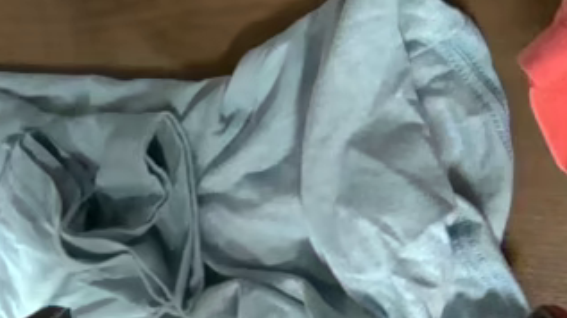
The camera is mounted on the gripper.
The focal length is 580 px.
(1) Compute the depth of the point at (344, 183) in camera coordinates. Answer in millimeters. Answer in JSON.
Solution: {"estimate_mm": 236}
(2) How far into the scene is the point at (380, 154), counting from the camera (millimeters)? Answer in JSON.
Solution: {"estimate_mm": 230}
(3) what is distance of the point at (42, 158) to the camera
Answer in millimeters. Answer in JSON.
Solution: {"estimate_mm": 379}
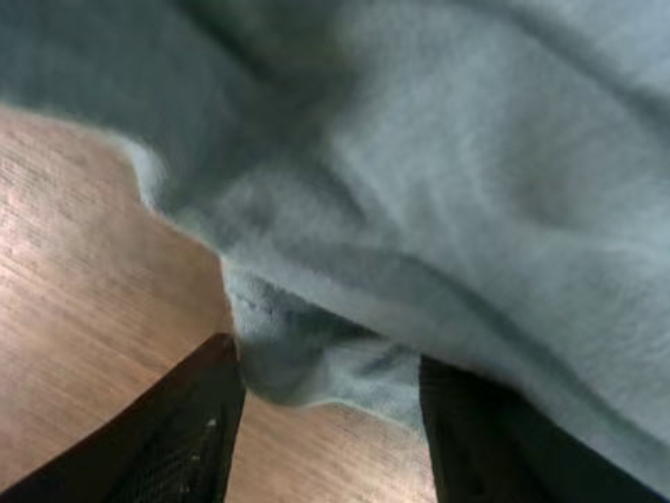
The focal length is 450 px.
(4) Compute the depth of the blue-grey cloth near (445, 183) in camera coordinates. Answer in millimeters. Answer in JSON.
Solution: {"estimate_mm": 86}
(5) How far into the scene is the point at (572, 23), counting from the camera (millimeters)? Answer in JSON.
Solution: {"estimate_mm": 78}
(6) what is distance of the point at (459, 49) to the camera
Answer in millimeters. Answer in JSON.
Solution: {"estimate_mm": 80}
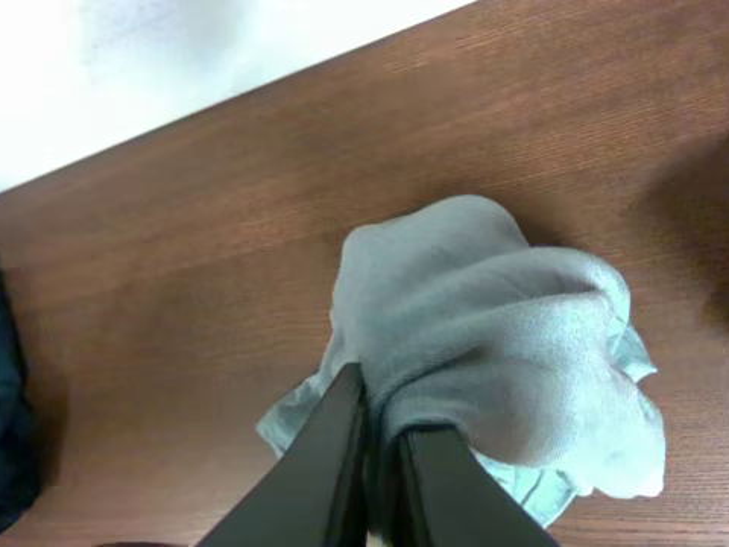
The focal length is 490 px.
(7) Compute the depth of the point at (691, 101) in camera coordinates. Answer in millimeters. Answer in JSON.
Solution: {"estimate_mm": 320}
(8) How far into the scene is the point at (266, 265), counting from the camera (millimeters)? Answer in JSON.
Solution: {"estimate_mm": 456}
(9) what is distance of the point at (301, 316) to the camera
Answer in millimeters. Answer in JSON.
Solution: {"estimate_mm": 439}
